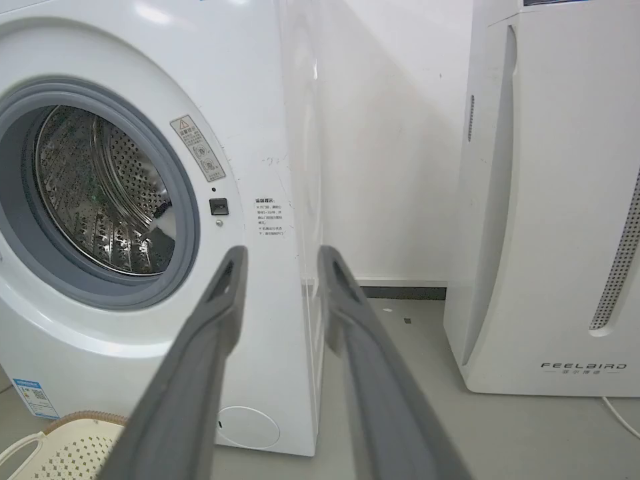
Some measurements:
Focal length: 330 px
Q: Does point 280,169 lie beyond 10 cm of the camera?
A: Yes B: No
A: A
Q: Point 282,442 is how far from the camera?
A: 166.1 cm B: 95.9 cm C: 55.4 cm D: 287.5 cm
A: C
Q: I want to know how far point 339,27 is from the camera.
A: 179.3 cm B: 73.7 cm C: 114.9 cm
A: B
